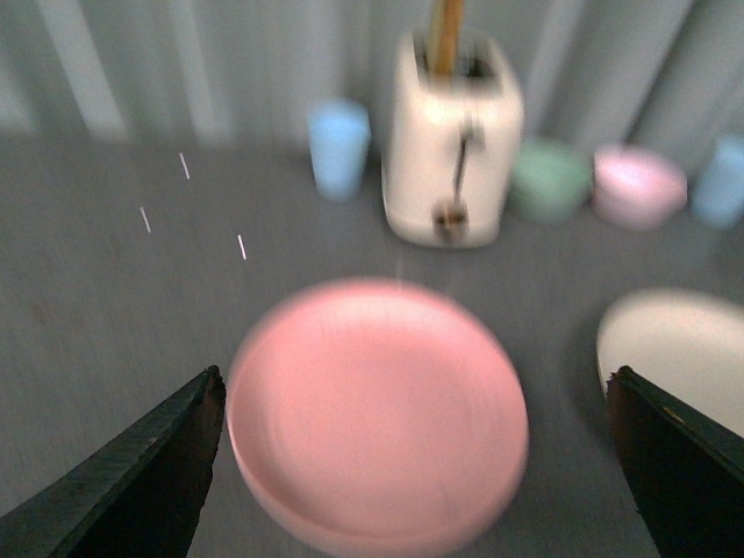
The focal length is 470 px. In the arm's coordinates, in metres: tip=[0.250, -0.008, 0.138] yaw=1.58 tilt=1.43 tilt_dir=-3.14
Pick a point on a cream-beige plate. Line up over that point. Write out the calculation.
Cream-beige plate: at (680, 355)
Spot straight below the gripper: below the image
Error right in the image ≈ 0.299 m
Error up in the image ≈ 0.236 m
Image right, in the arm's axes = (cos(yaw), sin(yaw)) = (cos(1.58), sin(1.58)) = (-0.009, 1.000)
Image up, in the arm's axes = (-sin(yaw), cos(yaw)) = (-1.000, -0.009)
Move = error right * image right + error up * image up = 0.299 * (-0.009, 1.000) + 0.236 * (-1.000, -0.009) = (-0.239, 0.297) m
Target = tip + move = (0.250, -0.008) + (-0.239, 0.297) = (0.011, 0.289) m
Length of the move = sqrt((-0.239)^2 + 0.297^2) = 0.381 m
Lined up before moving (within 0.02 m)? 0.381 >= 0.02, so no
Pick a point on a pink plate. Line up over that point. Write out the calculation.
Pink plate: at (378, 412)
Spot straight below the gripper: below the image
Error right in the image ≈ 0.012 m
Error up in the image ≈ 0.163 m
Image right, in the arm's axes = (cos(yaw), sin(yaw)) = (cos(1.58), sin(1.58)) = (-0.009, 1.000)
Image up, in the arm's axes = (-sin(yaw), cos(yaw)) = (-1.000, -0.009)
Move = error right * image right + error up * image up = 0.012 * (-0.009, 1.000) + 0.163 * (-1.000, -0.009) = (-0.163, 0.011) m
Target = tip + move = (0.250, -0.008) + (-0.163, 0.011) = (0.087, 0.003) m
Length of the move = sqrt((-0.163)^2 + 0.011^2) = 0.163 m
Lined up before moving (within 0.02 m)? 0.163 >= 0.02, so no
